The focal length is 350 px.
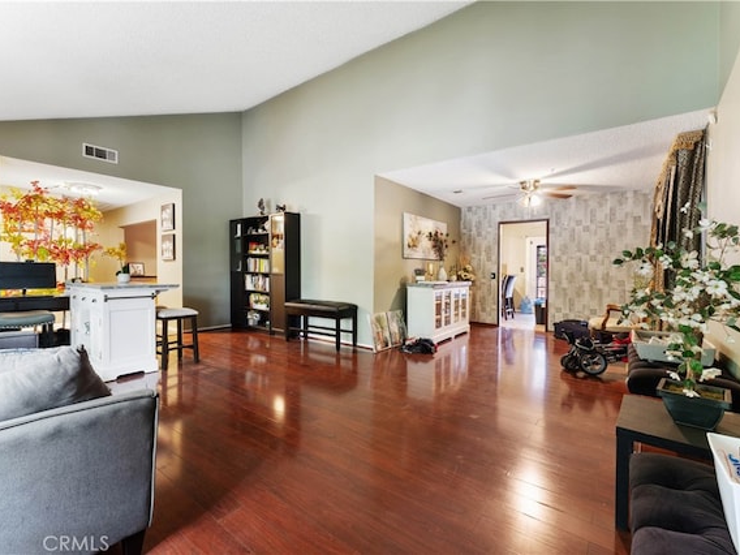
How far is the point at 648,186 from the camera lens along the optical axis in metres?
5.43

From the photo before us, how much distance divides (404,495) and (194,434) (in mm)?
1584

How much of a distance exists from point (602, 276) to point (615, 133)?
342 cm

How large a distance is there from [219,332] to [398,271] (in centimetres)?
346

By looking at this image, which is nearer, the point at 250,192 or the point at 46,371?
the point at 46,371

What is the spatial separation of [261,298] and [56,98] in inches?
154

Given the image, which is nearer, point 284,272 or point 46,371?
point 46,371

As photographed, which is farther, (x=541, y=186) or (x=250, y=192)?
(x=250, y=192)

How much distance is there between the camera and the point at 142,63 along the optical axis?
417 centimetres

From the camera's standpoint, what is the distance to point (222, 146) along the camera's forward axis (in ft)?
22.5

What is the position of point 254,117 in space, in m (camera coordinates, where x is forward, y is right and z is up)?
(6.85, -2.25, 3.11)

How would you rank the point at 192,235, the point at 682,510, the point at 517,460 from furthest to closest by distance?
the point at 192,235, the point at 517,460, the point at 682,510

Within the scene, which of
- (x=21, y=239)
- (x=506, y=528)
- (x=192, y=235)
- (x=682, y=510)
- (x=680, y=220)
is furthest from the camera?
(x=192, y=235)

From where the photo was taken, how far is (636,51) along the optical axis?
3208mm

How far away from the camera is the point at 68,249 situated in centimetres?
507

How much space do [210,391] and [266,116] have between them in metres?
5.24

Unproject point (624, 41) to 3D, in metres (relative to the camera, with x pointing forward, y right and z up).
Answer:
(3.25, 2.36, 2.19)

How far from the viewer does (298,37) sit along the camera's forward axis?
446 centimetres

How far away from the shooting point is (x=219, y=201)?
269 inches

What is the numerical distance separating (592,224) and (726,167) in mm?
3811

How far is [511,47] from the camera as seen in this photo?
3876 millimetres

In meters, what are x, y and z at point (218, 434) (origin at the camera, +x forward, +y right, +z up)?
(2.53, -1.09, -1.13)

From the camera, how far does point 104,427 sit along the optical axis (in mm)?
1323
